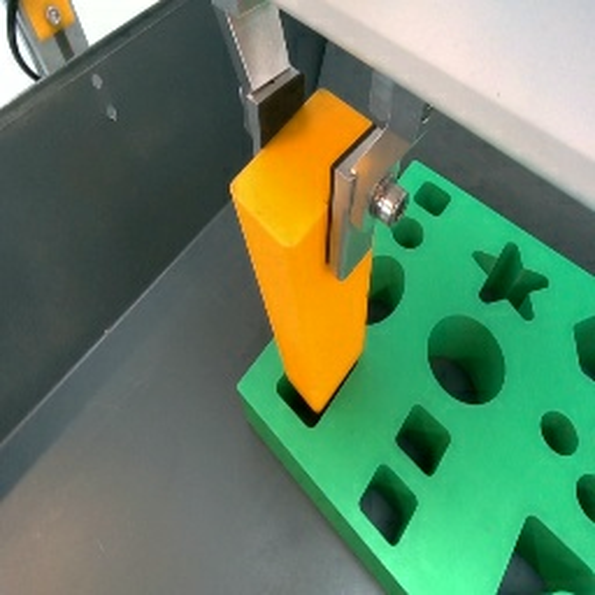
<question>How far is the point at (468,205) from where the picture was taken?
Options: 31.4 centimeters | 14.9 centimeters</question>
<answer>31.4 centimeters</answer>
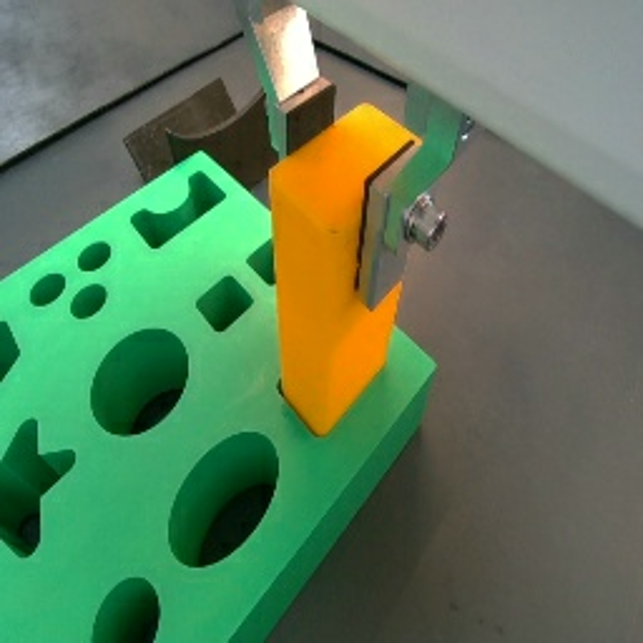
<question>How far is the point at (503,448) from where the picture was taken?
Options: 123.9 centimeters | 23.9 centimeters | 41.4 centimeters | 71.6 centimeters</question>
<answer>23.9 centimeters</answer>
